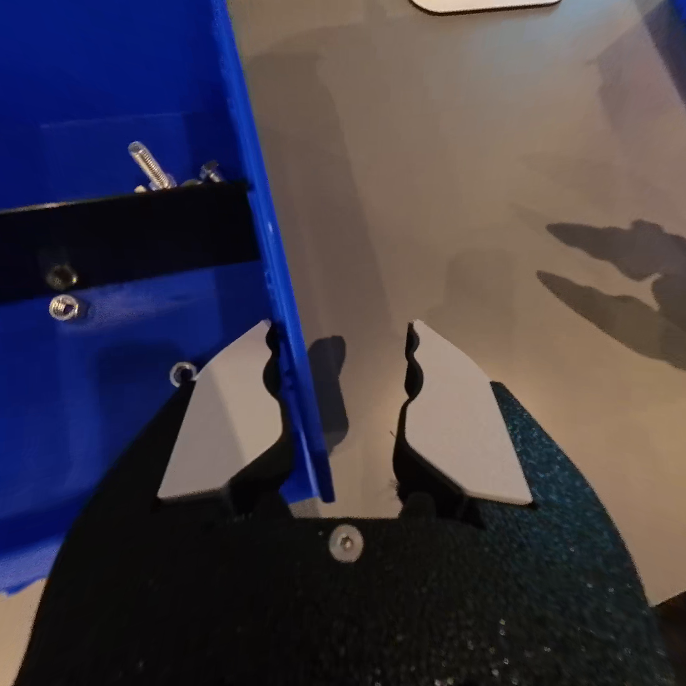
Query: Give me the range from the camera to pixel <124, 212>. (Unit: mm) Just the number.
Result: 140
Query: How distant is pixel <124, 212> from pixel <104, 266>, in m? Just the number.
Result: 0.054
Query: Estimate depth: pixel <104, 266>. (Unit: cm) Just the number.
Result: 17.5
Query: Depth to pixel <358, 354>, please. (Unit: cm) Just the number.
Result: 20.5
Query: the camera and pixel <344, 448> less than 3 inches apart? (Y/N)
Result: N
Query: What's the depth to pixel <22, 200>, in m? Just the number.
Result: 0.199
